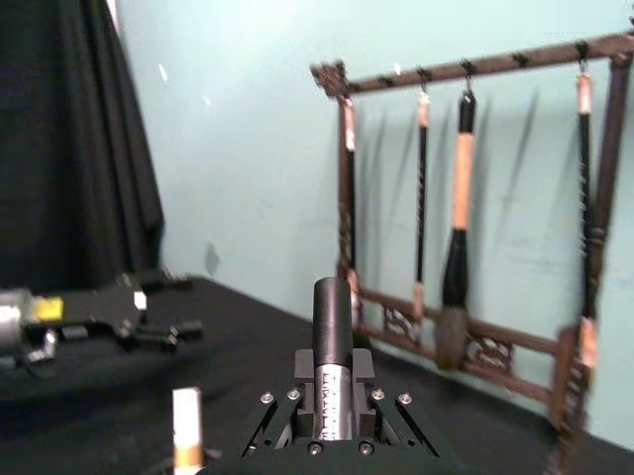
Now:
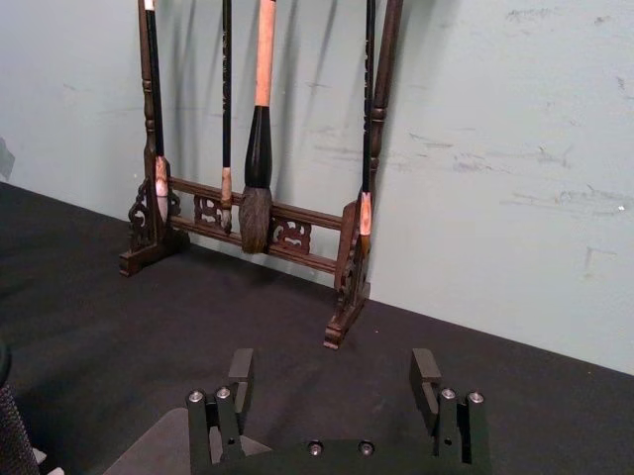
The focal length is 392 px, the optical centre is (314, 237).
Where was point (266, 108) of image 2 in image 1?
[465, 230]
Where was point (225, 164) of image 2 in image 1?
[417, 279]
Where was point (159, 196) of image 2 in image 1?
[353, 307]
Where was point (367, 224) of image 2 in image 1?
[593, 354]
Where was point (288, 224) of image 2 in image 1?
[486, 342]
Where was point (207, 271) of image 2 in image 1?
[392, 380]
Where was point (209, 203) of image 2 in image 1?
[397, 314]
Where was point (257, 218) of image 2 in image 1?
[454, 336]
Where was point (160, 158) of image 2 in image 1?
[353, 272]
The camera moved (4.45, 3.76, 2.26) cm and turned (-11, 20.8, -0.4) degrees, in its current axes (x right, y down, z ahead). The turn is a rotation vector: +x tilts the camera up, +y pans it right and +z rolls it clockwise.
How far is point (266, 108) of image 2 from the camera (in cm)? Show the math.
Same point in image 1: (465, 230)
Lens distortion: small
Without the rotation = (465, 230) rotated by (11, -20.8, 0.4) degrees = (317, 156)
Disparity in x = 317 - 266 = 51 px
Pixels from centre = 317 - 314 = 3 px
Depth = (focal length * move right - pixels from centre * move ahead) / disparity = (392 * 4.45 - 3 * 2.26) / 51 = (1744.4 - 6.78) / 51 = 1737.62 / 51 = 34.1 cm
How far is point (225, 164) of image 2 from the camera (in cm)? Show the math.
Same point in image 1: (417, 279)
Lens distortion: small
Without the rotation = (417, 279) rotated by (11, -20.8, 0.4) degrees = (272, 203)
Disparity in x = 272 - 225 = 47 px
Pixels from centre = 272 - 314 = -42 px
Depth = (focal length * move right - pixels from centre * move ahead) / disparity = (392 * 4.45 - (-42) * 2.26) / 47 = (1744.4 - (-94.92)) / 47 = 1839.32 / 47 = 39.1 cm
